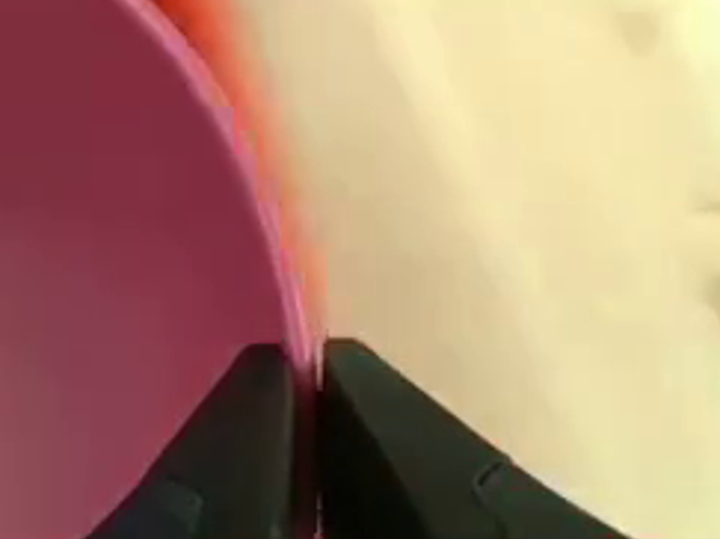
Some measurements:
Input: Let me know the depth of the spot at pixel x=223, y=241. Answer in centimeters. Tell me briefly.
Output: Looks like 12.2 centimeters.
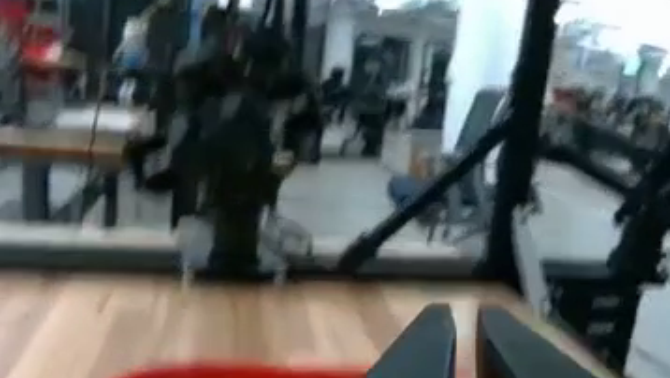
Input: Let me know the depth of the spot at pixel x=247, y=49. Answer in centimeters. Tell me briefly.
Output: Looks like 63.8 centimeters.
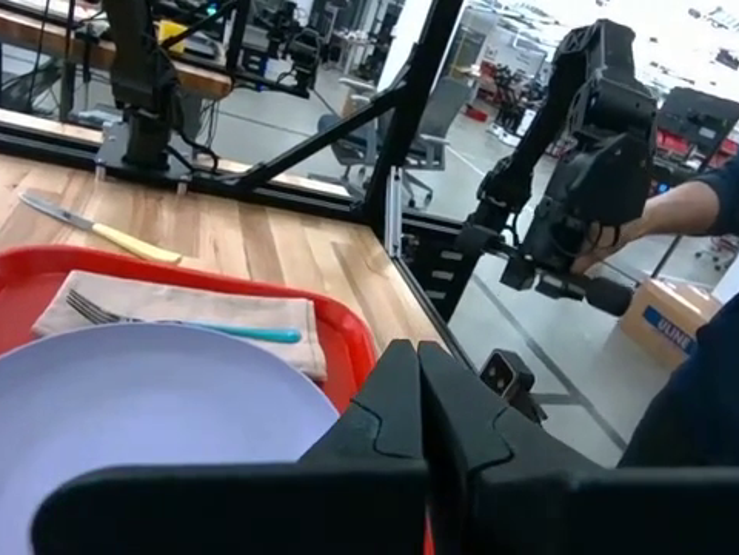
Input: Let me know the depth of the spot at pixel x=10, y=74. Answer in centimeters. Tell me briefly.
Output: Looks like 161.2 centimeters.
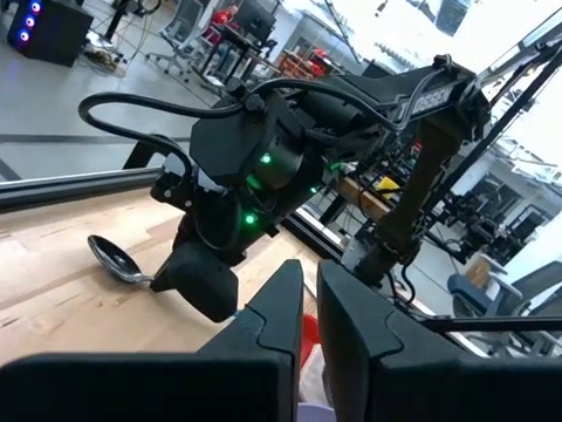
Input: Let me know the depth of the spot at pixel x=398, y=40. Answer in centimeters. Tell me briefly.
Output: Looks like 457.6 centimeters.
